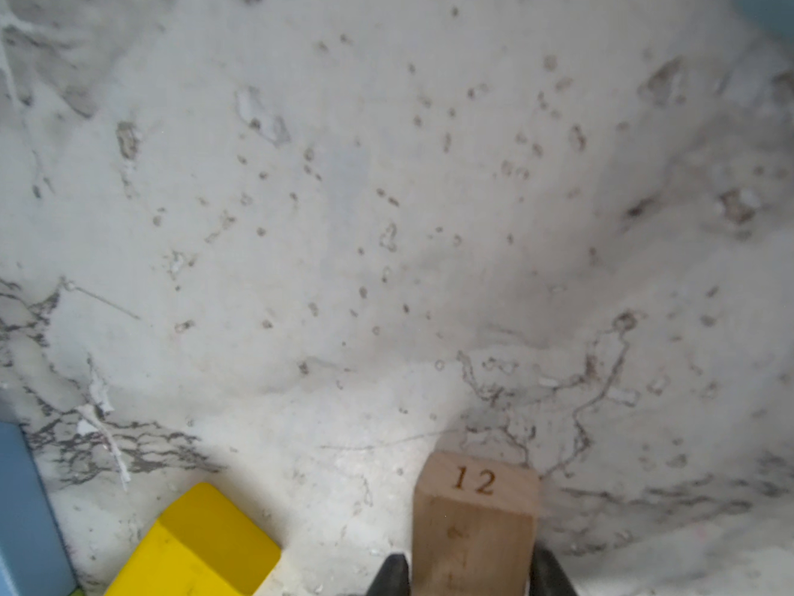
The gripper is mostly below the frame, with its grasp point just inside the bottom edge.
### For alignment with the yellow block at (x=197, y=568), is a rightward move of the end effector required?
No.

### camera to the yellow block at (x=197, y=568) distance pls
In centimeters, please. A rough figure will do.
Approximately 10 cm.

